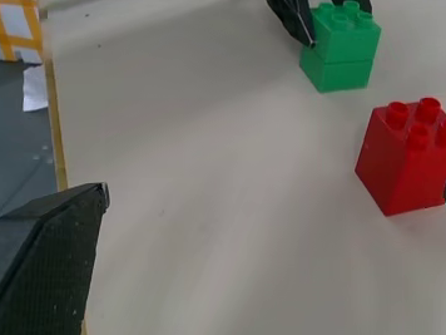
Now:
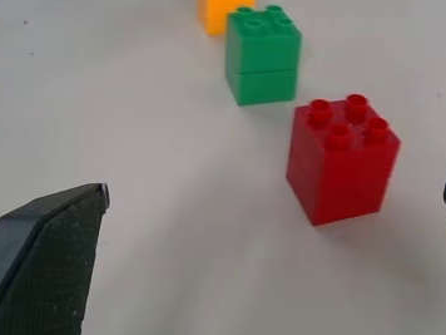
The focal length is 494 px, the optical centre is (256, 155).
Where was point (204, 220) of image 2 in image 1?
[286, 209]
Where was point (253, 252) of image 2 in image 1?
[334, 239]
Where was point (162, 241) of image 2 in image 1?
[250, 228]
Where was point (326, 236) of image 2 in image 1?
[397, 226]
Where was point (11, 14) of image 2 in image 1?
[71, 6]
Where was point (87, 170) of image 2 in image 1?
[169, 160]
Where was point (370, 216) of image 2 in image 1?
[440, 208]
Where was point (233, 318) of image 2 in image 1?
[325, 298]
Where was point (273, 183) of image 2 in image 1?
[344, 174]
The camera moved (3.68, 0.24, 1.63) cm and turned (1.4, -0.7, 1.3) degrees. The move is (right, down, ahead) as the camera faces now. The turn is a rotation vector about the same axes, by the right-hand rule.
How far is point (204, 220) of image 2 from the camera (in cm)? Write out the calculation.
Same point in image 1: (286, 209)
Lens distortion: small
With the camera's turn undone = (286, 209) rotated by (-1.4, 0.7, -1.3) degrees = (294, 221)
Shift in x = 294 - 204 = 90 px
Pixels from centre = 294 - 256 = 38 px
Depth = (focal length × move right - pixels from centre × move ahead) / shift = (494 × 3.68 - 38 × 1.63) / 90 = (1817.92 - 61.94) / 90 = 1755.98 / 90 = 19.5 cm
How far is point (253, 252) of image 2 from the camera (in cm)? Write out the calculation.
Same point in image 1: (334, 239)
Lens distortion: small
With the camera's turn undone = (334, 239) rotated by (-1.4, 0.7, -1.3) degrees = (343, 250)
Shift in x = 343 - 253 = 90 px
Pixels from centre = 343 - 256 = 87 px
Depth = (focal length × move right - pixels from centre × move ahead) / shift = (494 × 3.68 - 87 × 1.63) / 90 = (1817.92 - 141.81) / 90 = 1676.11 / 90 = 18.6 cm
